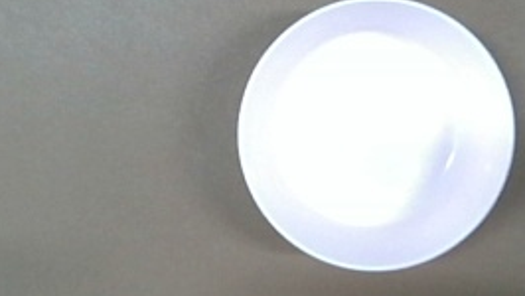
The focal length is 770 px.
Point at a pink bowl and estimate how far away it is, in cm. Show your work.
Pixel: (377, 135)
Endpoints: (237, 134), (514, 134)
Apparent size = 514 - 237 = 277 px
Actual size ~ 12.6 cm
Distance from the camera = focal length * actual size / apparent size = 770 * 12.6 / 277 = 35.0 cm
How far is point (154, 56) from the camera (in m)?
0.376
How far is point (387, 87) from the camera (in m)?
0.374
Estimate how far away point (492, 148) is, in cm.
35.5
